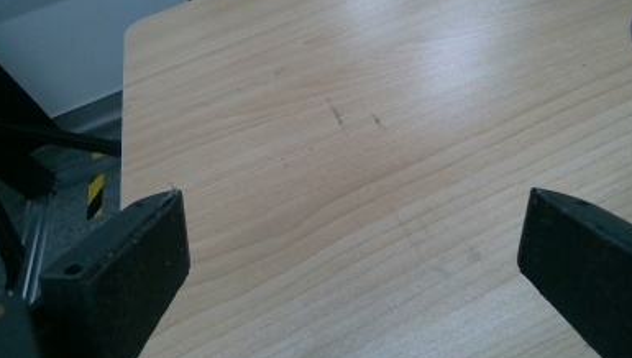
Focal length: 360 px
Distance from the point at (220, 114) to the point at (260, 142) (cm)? 4.9 centimeters
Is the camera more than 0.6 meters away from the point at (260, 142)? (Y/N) N
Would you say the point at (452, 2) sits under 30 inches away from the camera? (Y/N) Y
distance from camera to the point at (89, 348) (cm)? 6.2 centimeters
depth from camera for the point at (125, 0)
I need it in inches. 46.6 inches
